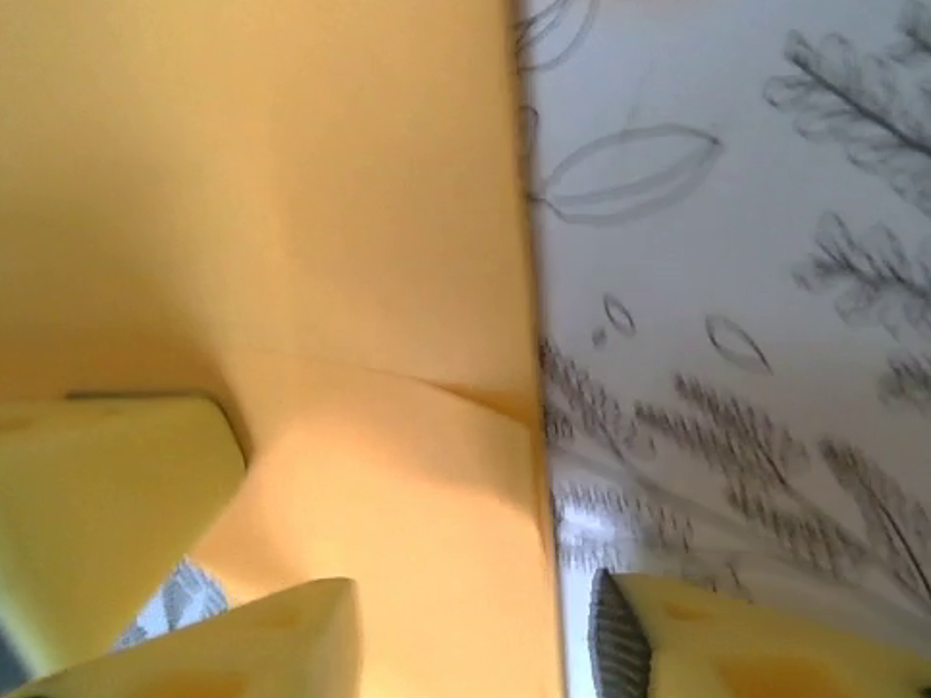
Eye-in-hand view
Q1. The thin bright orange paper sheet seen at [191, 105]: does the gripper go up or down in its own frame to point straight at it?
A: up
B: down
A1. A

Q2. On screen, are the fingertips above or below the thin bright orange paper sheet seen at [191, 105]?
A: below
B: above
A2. A

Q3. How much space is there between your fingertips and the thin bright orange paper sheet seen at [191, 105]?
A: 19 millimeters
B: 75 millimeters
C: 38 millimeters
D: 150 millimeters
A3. B

